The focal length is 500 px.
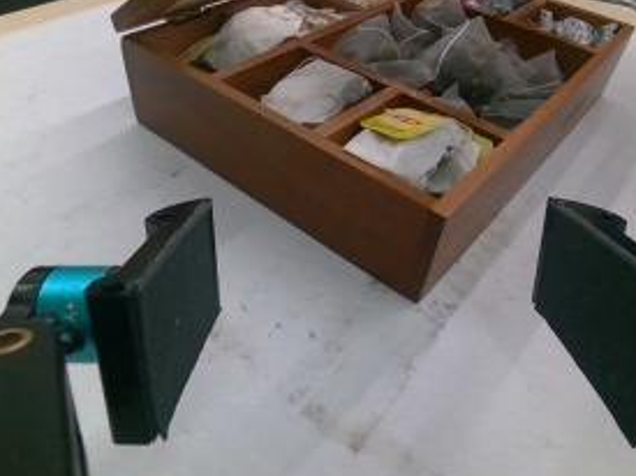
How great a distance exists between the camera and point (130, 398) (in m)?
0.078

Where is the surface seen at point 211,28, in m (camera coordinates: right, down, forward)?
(-0.061, -0.120, 0.286)

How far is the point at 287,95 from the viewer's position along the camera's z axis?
0.740 ft

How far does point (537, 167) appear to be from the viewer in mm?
282

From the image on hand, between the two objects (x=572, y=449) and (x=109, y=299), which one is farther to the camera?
(x=572, y=449)

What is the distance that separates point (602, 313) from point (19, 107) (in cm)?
32.0

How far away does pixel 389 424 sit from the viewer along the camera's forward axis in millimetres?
176

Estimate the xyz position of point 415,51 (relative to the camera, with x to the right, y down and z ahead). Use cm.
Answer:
(5.7, -10.9, 29.0)

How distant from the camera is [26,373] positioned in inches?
2.43

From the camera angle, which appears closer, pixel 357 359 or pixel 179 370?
pixel 179 370

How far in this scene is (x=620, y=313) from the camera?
82mm

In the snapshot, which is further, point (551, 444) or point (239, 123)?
point (239, 123)

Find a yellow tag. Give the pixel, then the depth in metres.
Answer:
[405,125], 0.213 metres

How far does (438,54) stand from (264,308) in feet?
0.524

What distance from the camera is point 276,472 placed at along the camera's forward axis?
16.3 centimetres

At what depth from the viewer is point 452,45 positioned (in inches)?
10.14

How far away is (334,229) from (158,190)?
0.309ft

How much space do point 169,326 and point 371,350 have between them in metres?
0.123
